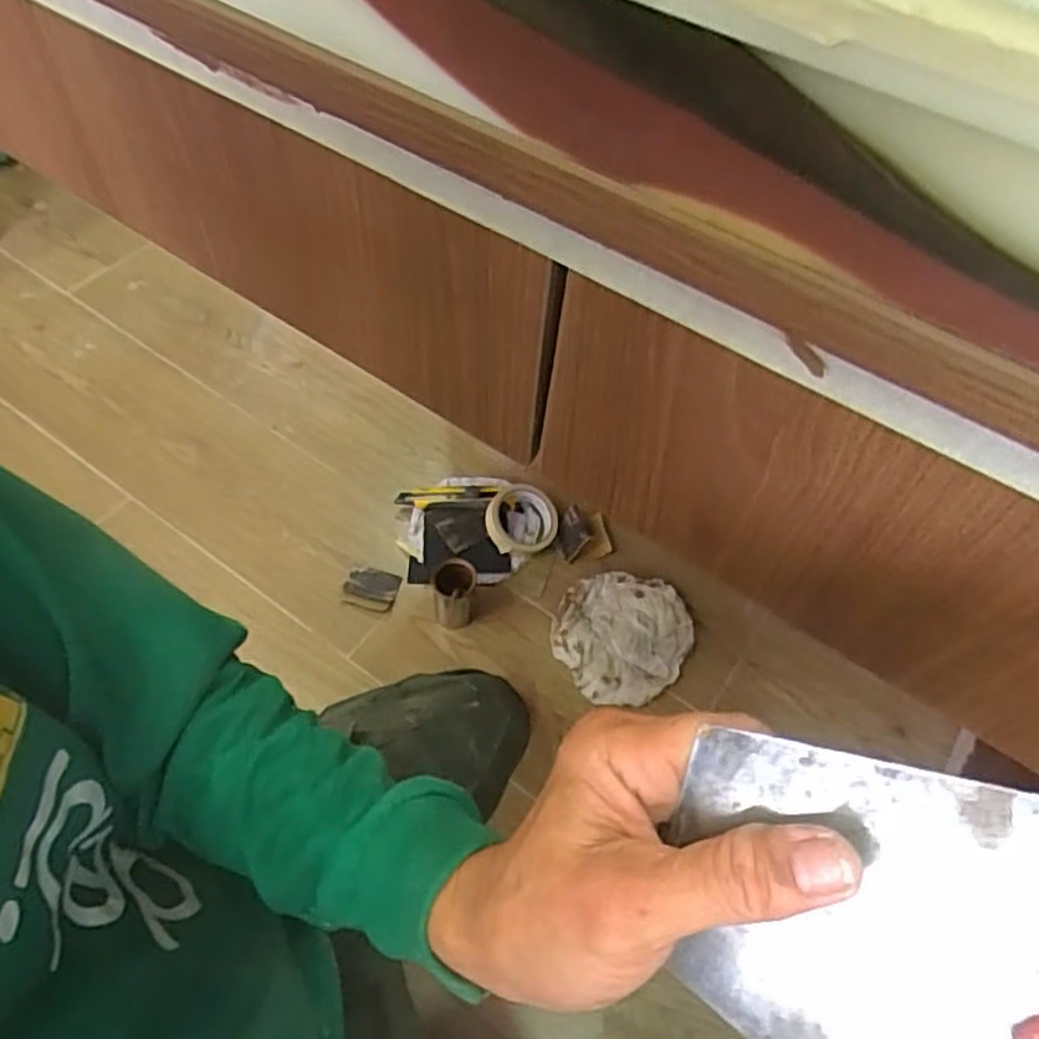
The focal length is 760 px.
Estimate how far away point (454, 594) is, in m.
0.922
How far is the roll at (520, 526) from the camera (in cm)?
104.6
